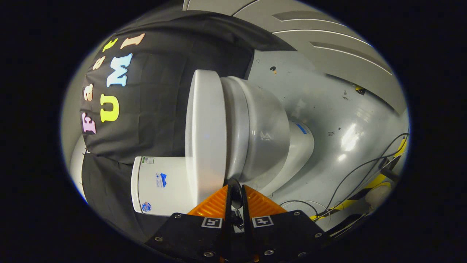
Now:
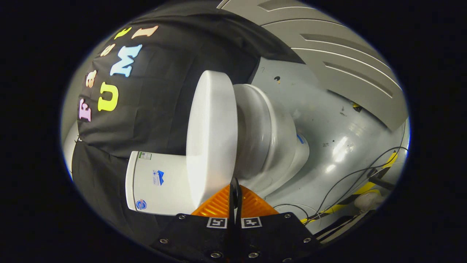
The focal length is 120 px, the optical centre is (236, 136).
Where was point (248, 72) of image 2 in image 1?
[243, 66]
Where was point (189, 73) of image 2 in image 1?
[184, 75]
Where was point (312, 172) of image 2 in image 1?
[319, 164]
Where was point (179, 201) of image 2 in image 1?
[181, 201]
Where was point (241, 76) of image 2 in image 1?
[237, 70]
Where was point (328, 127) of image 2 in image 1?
[331, 114]
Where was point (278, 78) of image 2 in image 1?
[273, 68]
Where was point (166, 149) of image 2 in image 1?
[172, 151]
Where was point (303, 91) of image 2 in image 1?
[300, 78]
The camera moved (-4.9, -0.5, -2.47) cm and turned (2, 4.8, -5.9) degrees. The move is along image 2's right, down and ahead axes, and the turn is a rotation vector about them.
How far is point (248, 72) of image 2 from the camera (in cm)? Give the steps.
Match in image 1: (243, 66)
Lens distortion: too large to triangulate
Depth ~ 99.1 cm
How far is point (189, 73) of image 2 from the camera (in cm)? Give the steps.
Match in image 1: (184, 75)
Lens distortion: too large to triangulate
Depth ~ 80.6 cm
